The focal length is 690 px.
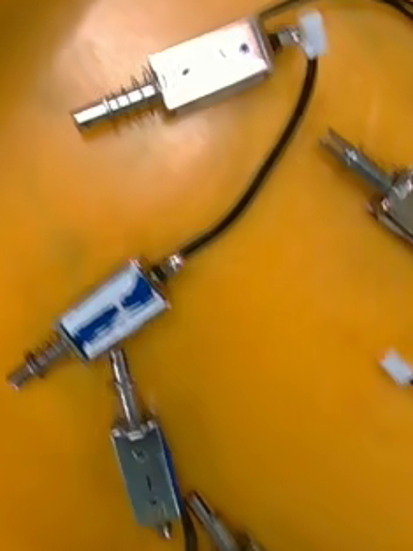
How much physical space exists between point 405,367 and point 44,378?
101mm

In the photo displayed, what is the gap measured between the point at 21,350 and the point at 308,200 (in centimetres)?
9.3

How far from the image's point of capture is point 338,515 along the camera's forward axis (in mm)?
211

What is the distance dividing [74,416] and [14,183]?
0.071 m

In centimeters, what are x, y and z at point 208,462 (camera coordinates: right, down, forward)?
(0.0, 5.6, 20.6)

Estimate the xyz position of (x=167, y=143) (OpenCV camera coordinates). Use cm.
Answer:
(-1.1, -3.7, 19.6)

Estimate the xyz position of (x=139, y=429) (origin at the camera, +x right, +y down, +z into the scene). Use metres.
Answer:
(-0.019, 0.043, 0.191)

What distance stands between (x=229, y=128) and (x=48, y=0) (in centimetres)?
6.1

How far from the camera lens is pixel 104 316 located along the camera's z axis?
18.4 cm

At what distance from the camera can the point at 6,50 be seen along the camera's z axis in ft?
0.622

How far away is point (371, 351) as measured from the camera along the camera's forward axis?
20.7 cm

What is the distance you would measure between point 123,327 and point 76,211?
3.7 centimetres

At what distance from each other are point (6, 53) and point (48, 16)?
15mm

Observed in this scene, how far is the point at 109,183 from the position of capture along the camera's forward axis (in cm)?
19.6

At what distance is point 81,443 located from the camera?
20.3 cm

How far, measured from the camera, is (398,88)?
7.88 inches

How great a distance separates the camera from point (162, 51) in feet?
0.635

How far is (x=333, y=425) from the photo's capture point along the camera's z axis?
0.683ft
